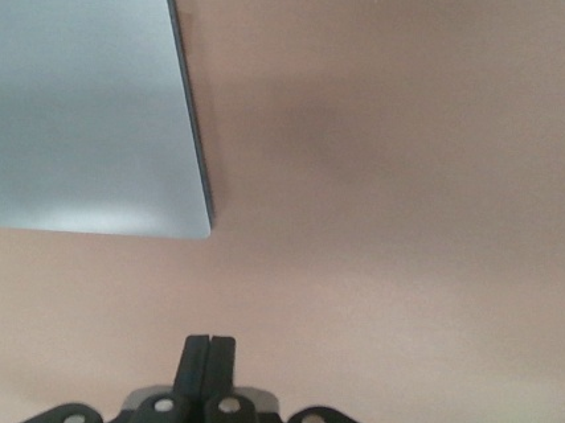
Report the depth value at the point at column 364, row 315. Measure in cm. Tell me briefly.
The camera sees the point at column 364, row 315 at a depth of 38.4 centimeters.

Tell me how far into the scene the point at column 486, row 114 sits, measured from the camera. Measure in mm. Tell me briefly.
The point at column 486, row 114 appears at a camera distance of 275 millimeters.

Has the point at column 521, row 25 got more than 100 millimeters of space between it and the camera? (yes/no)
yes

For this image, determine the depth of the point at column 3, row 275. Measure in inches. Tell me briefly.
Looking through the camera, the point at column 3, row 275 is about 16.9 inches away.

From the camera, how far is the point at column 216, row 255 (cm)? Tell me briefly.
The point at column 216, row 255 appears at a camera distance of 37.2 centimeters.

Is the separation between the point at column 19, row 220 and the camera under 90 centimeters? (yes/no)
yes

